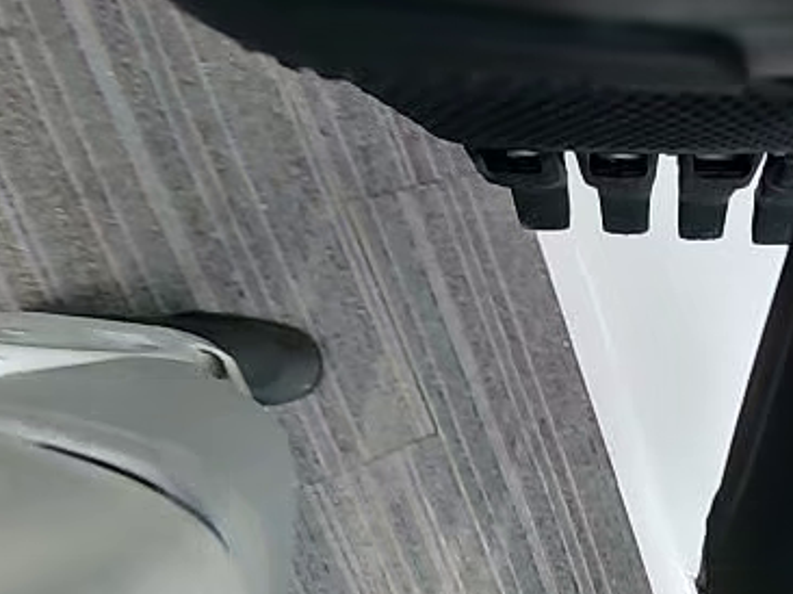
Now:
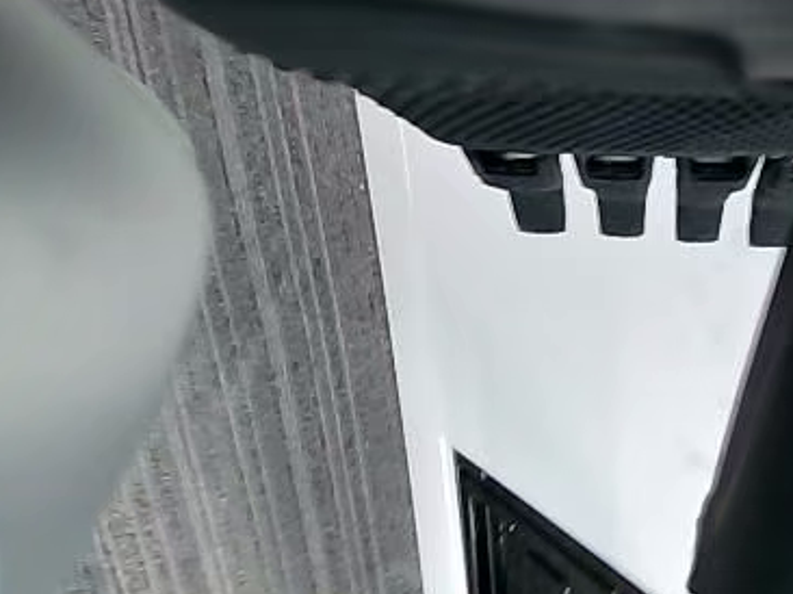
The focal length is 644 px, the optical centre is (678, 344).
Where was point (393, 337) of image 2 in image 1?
[617, 477]
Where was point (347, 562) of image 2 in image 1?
out of view
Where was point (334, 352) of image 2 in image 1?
[570, 503]
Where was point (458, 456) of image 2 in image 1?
hidden
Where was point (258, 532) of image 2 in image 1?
out of view
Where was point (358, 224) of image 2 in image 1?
[570, 380]
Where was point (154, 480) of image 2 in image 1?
out of view
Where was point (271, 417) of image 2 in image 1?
[529, 576]
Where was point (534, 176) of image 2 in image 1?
on the gripper
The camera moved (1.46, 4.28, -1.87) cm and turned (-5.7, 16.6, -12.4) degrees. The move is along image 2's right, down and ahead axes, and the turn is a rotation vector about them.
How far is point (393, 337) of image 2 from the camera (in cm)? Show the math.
Same point in image 1: (617, 477)
Lens distortion: small
Corrected for the turn = (617, 477) rotated by (5.7, -16.6, 12.4) degrees = (399, 381)
Disparity in y = 381 - 337 = 44 px
Pixels from centre = 381 - 344 = 37 px
Depth = (focal length * move down - pixels from centre * move ahead) / disparity = (644 * 4.28 - 37 * (-1.87)) / 44 = (2756.32 - (-69.19)) / 44 = 2825.51 / 44 = 64.2 cm
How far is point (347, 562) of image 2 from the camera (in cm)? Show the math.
Same point in image 1: out of view, so can't triangulate
Depth by eye ~ 68.3 cm
